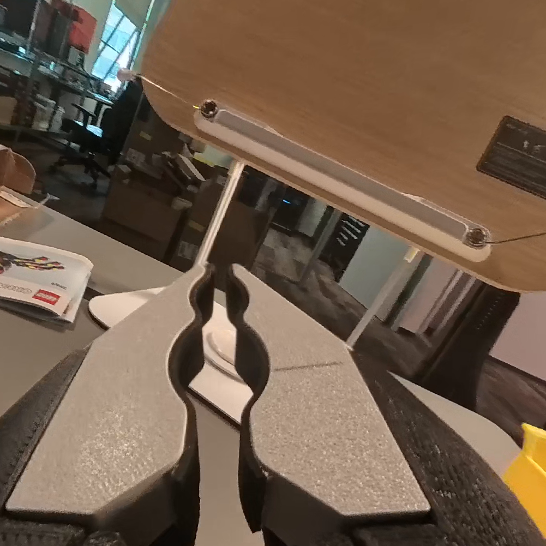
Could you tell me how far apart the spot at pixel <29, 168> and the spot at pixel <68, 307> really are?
The straight-line distance between the spot at pixel <29, 168> and the spot at pixel <68, 307> is 0.25 m.
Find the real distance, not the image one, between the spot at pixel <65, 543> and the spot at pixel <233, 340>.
Going straight from the spot at pixel <65, 543> to the spot at pixel <233, 340> covers 0.32 m.
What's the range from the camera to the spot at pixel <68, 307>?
Looking through the camera, the spot at pixel <68, 307> is about 0.30 m away.
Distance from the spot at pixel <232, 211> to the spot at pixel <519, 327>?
In the real scene, the spot at pixel <519, 327> and the spot at pixel <232, 211> are separated by 3.44 m, point to point.
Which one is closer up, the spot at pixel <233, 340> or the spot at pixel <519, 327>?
Depth-wise, of the spot at pixel <233, 340> and the spot at pixel <519, 327>, the nearer is the spot at pixel <233, 340>.
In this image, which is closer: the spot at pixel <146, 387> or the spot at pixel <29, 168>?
Of the spot at pixel <146, 387> and the spot at pixel <29, 168>, nearest the camera position is the spot at pixel <146, 387>.
